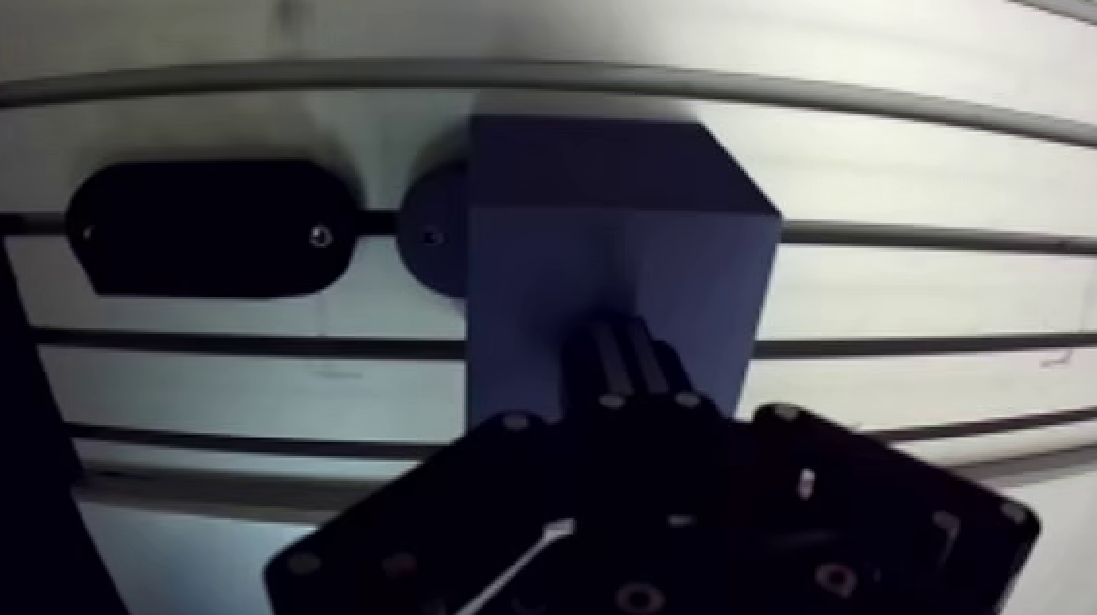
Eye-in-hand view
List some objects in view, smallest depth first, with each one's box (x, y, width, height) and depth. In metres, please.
dark blue box: [466, 116, 316, 309]; 0.166 m
black oval plate: [66, 161, 293, 138]; 0.230 m

